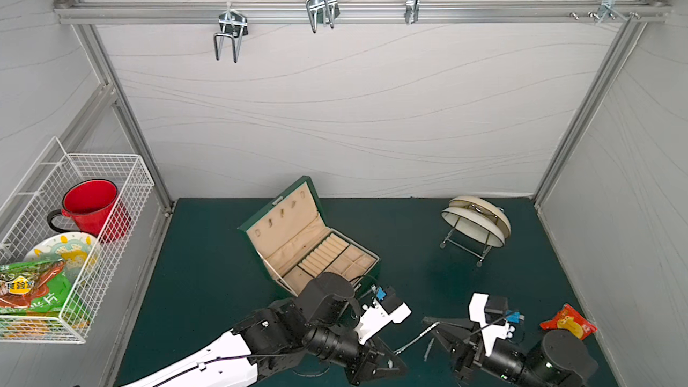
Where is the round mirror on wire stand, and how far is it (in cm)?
(479, 226), 94.2 cm
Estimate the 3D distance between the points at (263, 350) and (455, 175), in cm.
91.1
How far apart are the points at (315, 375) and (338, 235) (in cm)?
50.0
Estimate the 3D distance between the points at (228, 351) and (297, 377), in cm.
16.8
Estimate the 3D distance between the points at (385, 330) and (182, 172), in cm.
86.3
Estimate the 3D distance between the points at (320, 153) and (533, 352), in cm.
77.9
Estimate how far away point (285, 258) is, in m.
1.020
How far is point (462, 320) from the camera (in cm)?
62.1
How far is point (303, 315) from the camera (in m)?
0.543
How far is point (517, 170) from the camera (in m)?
1.197
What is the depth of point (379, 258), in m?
1.019
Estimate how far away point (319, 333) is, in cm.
57.7
